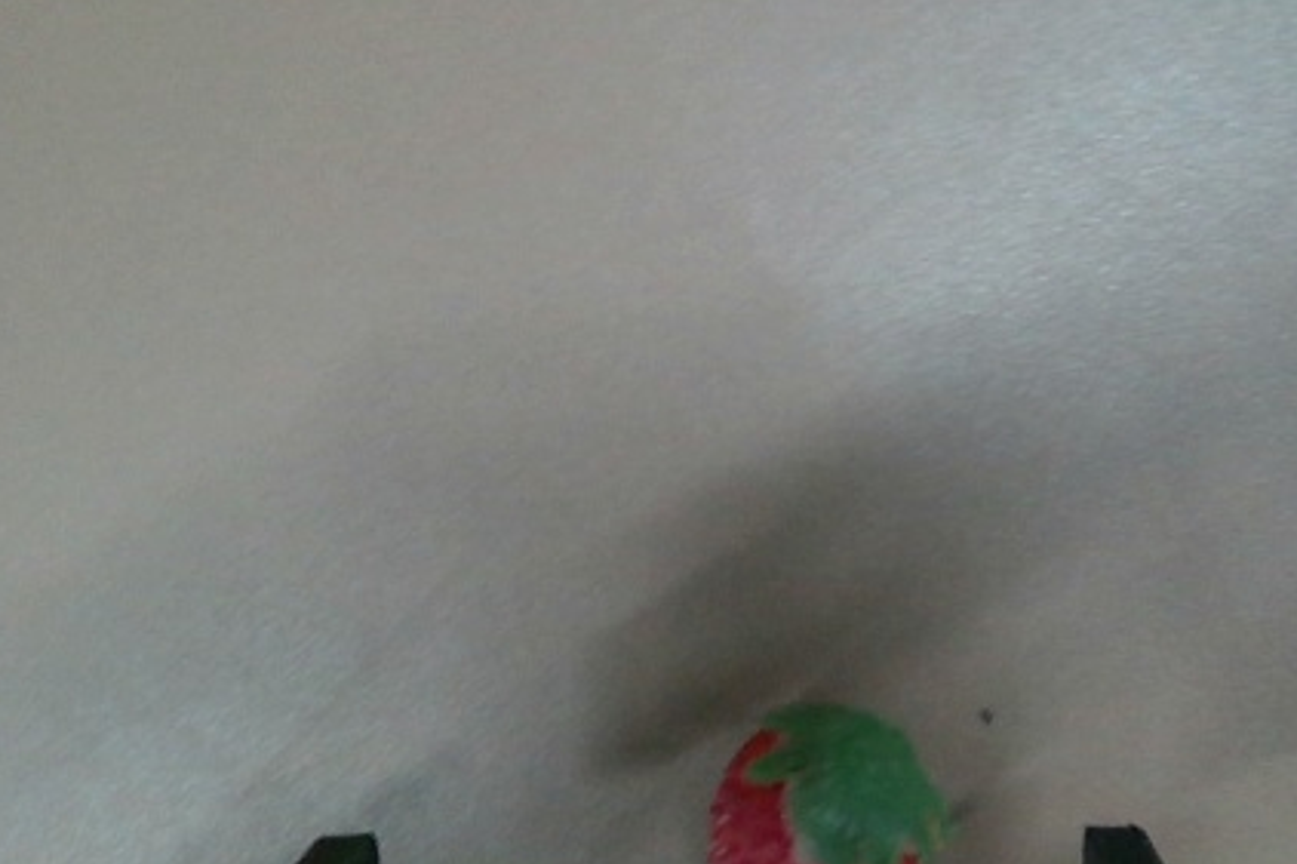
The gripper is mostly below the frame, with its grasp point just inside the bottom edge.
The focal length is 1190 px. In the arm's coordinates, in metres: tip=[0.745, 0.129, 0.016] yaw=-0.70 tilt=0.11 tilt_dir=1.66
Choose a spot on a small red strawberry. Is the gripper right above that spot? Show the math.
Small red strawberry: pixel (828, 816)
Going straight down, the gripper lands at: (734, 846)
Error right in the picture ≈ 0.013 m
Error up in the picture ≈ 0.006 m
Picture right, in the arm's axes = (cos(yaw), sin(yaw)) = (cos(-0.70), sin(-0.70)) = (0.765, -0.644)
Picture up, in the arm's axes = (-sin(yaw), cos(yaw)) = (0.644, 0.765)
Move = error right × picture right + error up × picture up = 0.013 × (0.765, -0.644) + 0.006 × (0.644, 0.765) = (0.014, -0.004) m
Target = tip + move = (0.745, 0.129) + (0.014, -0.004) = (0.759, 0.125) m
Length of the move = √(0.014² + (-0.004)²) = 0.015 m
Lined up (within 0.02 m)? 0.015 < 0.02, so yes
